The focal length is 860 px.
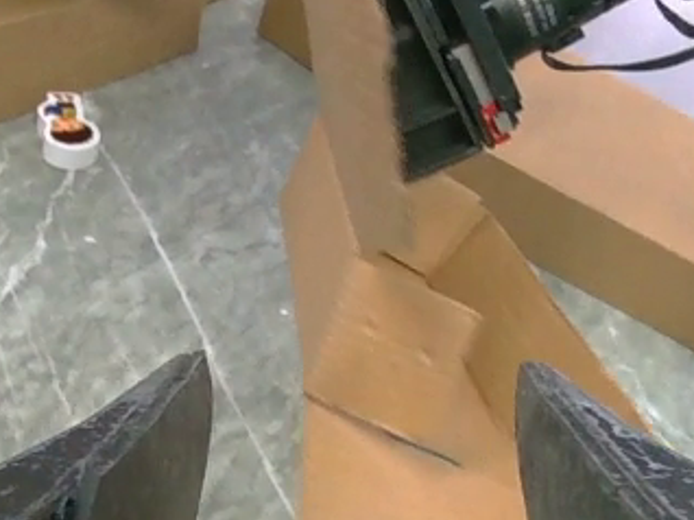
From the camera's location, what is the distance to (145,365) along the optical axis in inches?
16.05

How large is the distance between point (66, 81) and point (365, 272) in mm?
347

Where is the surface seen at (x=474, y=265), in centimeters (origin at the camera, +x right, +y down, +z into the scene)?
(6.1, 0.3, 41.0)

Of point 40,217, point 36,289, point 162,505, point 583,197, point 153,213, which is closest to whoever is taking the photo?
point 162,505

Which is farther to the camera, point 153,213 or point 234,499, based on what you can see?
point 153,213

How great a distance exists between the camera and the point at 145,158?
506 millimetres

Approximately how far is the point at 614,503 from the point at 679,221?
480mm

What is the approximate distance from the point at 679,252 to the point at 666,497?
45.6cm

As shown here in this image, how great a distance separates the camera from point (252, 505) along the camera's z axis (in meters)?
0.38

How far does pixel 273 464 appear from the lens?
0.39 meters

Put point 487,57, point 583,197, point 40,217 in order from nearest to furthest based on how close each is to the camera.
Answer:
point 487,57 → point 40,217 → point 583,197

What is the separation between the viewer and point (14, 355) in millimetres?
389

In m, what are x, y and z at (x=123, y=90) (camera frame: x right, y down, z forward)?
(-0.141, -0.106, 0.544)

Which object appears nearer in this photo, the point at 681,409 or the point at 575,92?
the point at 681,409

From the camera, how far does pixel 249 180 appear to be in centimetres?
52.5

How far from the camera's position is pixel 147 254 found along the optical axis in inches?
17.97

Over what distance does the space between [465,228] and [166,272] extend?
15.8 cm

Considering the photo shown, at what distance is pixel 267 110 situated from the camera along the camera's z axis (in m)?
0.58

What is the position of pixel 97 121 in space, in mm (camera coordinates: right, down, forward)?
(-149, -83, 516)

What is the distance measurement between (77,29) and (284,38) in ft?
0.57

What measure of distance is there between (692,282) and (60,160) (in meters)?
0.38

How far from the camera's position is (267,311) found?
0.46 metres

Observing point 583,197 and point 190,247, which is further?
point 583,197
